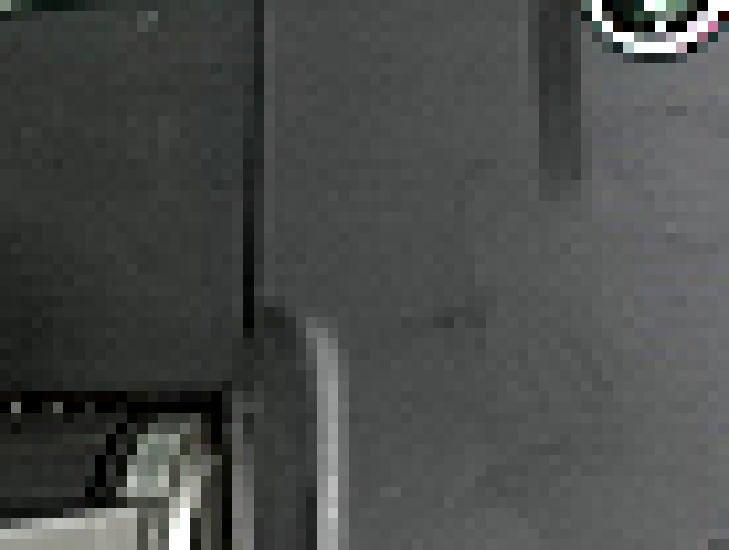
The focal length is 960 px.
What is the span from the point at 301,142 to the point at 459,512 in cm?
17.4

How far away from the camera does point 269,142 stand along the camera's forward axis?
435mm

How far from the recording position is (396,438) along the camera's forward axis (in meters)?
0.407

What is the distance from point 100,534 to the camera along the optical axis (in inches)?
11.15

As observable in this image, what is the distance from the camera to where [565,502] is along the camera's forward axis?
0.400 m

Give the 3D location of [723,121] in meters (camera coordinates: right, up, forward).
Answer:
(0.143, 0.062, 0.417)

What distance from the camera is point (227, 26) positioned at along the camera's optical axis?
0.450 metres

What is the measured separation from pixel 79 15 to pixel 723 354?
0.338m

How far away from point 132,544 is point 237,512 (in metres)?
0.053

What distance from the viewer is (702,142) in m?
0.416

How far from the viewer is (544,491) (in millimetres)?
401

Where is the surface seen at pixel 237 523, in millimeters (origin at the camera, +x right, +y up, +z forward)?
(-46, -91, 343)

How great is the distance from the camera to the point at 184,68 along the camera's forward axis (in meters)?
0.451

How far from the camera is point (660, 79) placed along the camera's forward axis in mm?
419

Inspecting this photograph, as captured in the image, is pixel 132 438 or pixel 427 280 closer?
pixel 132 438

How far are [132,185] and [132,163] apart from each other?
1.1 centimetres

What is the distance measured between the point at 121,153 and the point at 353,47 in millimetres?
121

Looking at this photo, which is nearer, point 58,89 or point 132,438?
point 132,438

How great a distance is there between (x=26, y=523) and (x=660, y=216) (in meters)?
0.280

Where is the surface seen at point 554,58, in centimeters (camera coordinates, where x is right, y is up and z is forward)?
(7.8, 9.2, 42.4)

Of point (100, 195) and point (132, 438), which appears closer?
point (132, 438)
